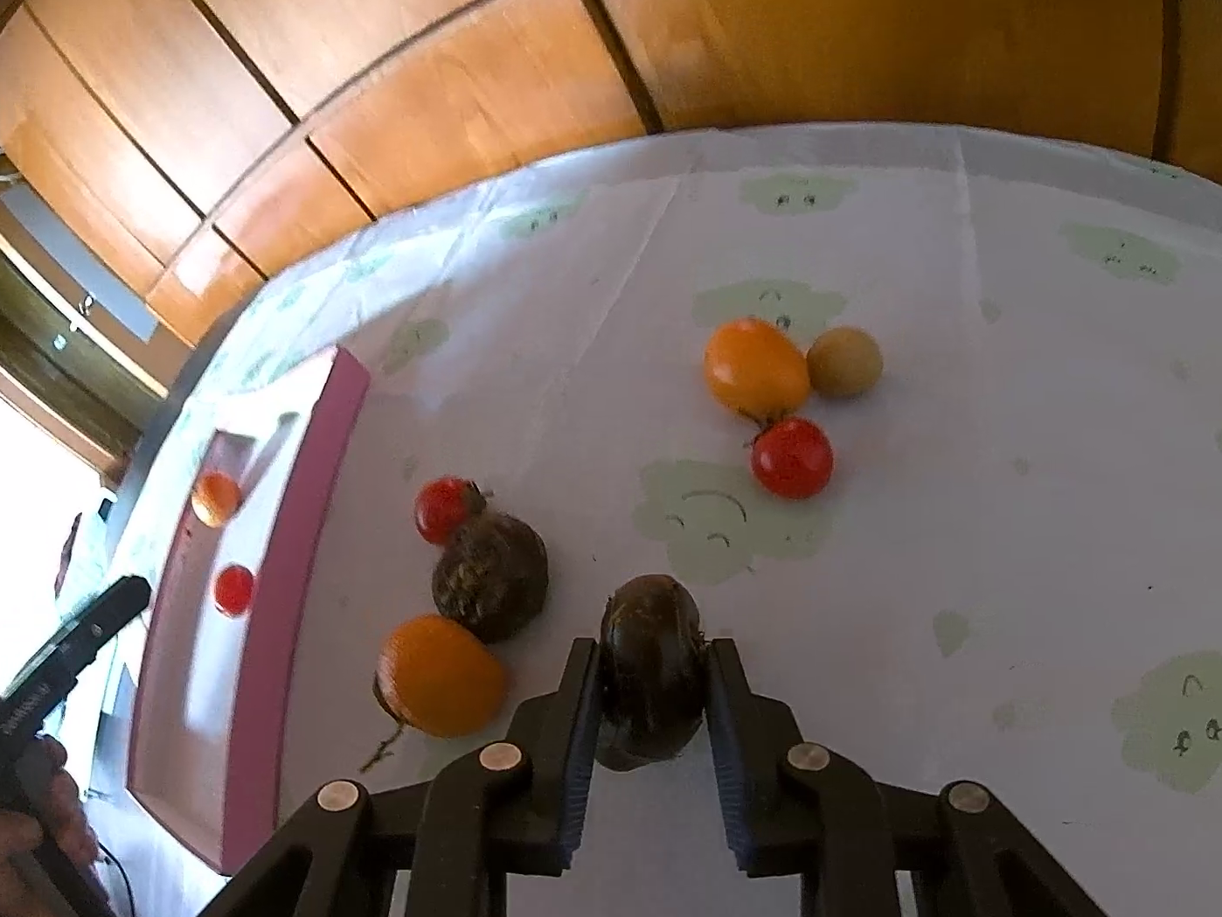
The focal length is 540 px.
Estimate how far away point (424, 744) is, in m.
0.171
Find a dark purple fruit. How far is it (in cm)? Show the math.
Position in the image: (651, 628)
Opposite edges: (601, 672), (704, 675)
Size in the image = √((704 − 601)² + (675 − 672)²) = 103 px
Real size ≈ 2.1 cm
Distance = focal length × real size / size in the image = 540 × 2.1 / 103 = 11.0 cm
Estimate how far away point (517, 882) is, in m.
0.139
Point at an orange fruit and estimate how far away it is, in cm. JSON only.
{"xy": [758, 375], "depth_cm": 16.8}
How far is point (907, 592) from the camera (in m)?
0.145
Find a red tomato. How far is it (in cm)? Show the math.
Position in the image: (792, 458)
Opposite edges: (758, 481), (827, 440)
Size in the image = √((827 − 758)² + (481 − 440)²) = 80 px
Real size ≈ 2.5 cm
Distance = focal length × real size / size in the image = 540 × 2.5 / 80 = 16.9 cm
